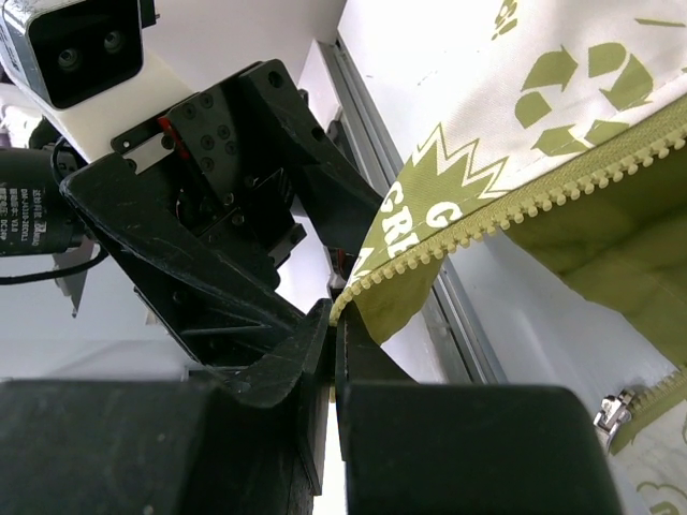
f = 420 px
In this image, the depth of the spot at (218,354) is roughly 7.4 in.
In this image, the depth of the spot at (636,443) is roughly 6.6 in.
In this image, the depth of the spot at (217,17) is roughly 22.1 in.
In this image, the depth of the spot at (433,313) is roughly 12.0 in.
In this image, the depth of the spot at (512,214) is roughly 4.0 in.
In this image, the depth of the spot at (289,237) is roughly 9.0 in.
